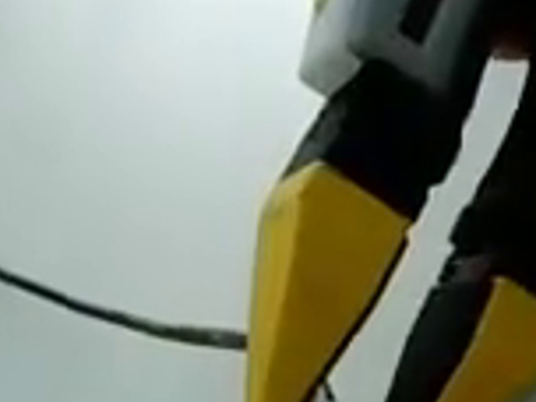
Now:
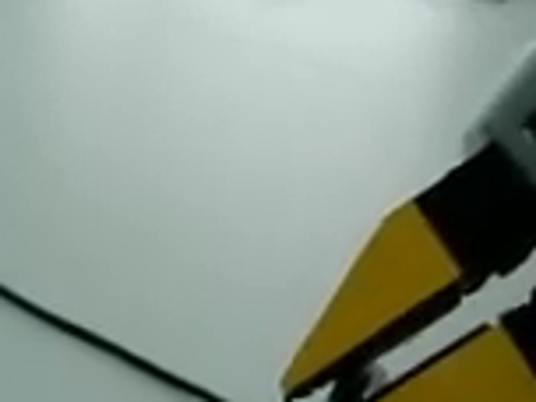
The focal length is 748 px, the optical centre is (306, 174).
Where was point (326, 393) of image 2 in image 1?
moved
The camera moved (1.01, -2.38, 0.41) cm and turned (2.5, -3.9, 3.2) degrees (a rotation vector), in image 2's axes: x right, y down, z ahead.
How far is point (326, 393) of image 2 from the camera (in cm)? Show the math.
Same point in image 1: it moved, so can't triangulate
Estimated depth ≈ 16.3 cm
